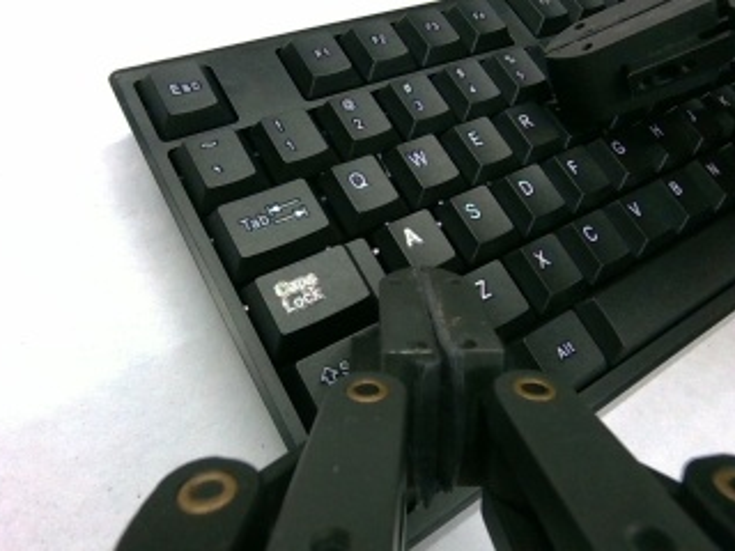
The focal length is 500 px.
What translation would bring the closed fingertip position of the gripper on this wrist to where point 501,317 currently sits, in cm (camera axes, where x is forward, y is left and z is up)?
(0.2, -1.8, -0.3)

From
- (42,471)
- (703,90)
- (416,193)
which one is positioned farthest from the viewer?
(703,90)

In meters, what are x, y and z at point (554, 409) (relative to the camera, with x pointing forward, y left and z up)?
(0.062, -0.024, -0.017)

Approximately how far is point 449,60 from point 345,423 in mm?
124

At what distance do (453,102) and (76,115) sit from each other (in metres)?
0.104

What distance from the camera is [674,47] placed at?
0.415 feet

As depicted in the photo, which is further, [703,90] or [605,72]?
[703,90]

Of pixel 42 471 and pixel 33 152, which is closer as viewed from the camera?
pixel 42 471

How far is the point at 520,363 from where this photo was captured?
4.48 inches

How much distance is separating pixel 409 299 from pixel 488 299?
0.036 meters

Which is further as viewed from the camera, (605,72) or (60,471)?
(605,72)

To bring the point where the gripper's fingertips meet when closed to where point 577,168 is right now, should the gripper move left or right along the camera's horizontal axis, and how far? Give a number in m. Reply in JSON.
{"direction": "right", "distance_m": 0.046}

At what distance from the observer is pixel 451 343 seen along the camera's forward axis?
7.2 centimetres

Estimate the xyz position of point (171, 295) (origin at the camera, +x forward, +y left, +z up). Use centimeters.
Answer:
(12.0, 4.7, -0.5)

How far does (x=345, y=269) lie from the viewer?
110 millimetres

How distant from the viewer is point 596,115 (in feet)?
0.463

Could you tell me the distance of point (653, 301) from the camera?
0.417ft

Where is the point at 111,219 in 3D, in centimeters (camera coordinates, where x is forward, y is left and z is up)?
(12.6, 6.4, 1.4)

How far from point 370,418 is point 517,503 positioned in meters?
0.022

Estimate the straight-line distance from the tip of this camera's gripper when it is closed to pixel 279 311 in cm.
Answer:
3.2

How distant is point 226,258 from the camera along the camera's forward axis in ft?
0.360

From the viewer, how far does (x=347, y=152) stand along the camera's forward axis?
126 millimetres

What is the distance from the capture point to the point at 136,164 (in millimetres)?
134

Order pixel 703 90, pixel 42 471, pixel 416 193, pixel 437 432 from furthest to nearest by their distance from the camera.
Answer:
pixel 703 90 > pixel 416 193 > pixel 42 471 > pixel 437 432

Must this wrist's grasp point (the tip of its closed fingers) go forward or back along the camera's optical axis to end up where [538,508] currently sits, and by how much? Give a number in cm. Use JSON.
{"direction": "back", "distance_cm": 5.8}

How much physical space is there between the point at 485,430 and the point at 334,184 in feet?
0.229

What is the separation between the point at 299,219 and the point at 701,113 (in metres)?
0.140
